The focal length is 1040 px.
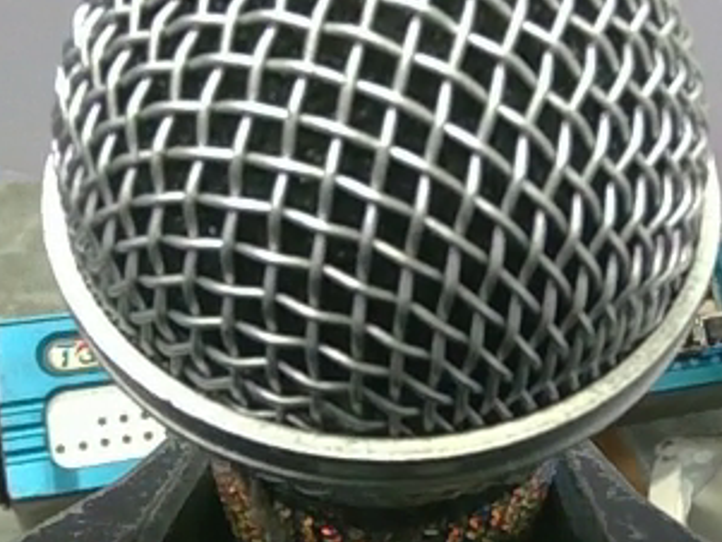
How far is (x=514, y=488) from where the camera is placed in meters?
0.093

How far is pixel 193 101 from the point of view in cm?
7.6

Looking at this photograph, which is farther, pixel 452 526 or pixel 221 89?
pixel 452 526

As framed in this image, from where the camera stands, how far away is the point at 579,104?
75 millimetres

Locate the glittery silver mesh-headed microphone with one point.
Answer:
(380, 157)

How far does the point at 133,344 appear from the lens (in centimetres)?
8.3

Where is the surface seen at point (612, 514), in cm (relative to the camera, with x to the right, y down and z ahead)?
(2.6, 2.5, 10.5)

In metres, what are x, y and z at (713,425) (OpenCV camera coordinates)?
(0.120, 0.053, 0.343)

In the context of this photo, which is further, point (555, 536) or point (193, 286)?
point (555, 536)

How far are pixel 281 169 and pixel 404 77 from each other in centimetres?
1.1

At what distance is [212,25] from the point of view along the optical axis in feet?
0.250

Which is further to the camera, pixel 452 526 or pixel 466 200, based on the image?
pixel 452 526

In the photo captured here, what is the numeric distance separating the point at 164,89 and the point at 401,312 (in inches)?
0.93

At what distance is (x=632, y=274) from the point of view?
79 mm

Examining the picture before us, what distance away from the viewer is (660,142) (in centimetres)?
7.9

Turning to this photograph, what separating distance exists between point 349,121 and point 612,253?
0.022 m

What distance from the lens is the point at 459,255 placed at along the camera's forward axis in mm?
73
